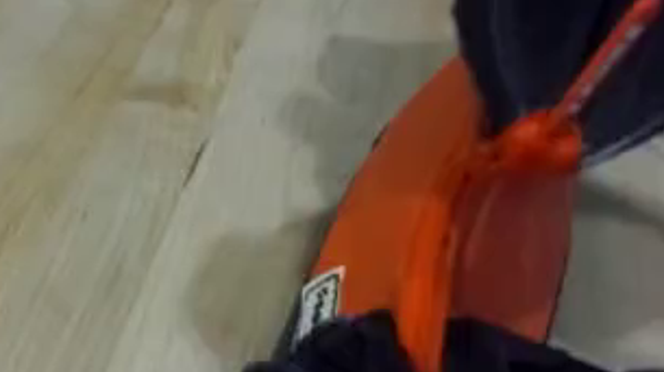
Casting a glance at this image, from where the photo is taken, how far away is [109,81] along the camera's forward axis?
37.9 cm

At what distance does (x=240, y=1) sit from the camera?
17.72 inches

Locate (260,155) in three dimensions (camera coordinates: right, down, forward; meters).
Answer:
(-0.033, -0.014, 0.361)

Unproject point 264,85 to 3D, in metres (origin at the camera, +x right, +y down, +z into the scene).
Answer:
(-0.034, -0.049, 0.398)

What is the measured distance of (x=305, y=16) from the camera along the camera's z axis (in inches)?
17.72

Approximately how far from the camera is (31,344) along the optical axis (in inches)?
10.45

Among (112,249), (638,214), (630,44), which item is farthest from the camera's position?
(638,214)

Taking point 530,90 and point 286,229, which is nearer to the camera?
point 530,90

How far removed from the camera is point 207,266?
307 millimetres

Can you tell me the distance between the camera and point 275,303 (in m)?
0.301

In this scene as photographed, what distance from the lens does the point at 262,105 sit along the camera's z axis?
38.6 cm

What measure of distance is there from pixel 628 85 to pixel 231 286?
6.60 inches

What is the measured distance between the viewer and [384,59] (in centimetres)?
43.3

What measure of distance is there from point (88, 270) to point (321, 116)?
14.4 cm

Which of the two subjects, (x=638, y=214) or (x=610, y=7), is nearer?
(x=610, y=7)

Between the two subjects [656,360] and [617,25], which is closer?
[617,25]

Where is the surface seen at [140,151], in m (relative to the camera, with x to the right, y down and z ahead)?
(-0.085, -0.016, 0.348)

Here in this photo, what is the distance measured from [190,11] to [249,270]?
0.183 meters

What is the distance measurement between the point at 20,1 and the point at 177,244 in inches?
7.42

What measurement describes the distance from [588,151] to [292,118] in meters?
0.218

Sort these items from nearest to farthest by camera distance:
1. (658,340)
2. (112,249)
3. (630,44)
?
(630,44)
(112,249)
(658,340)

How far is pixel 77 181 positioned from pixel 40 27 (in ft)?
0.381

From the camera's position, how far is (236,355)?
0.280 metres
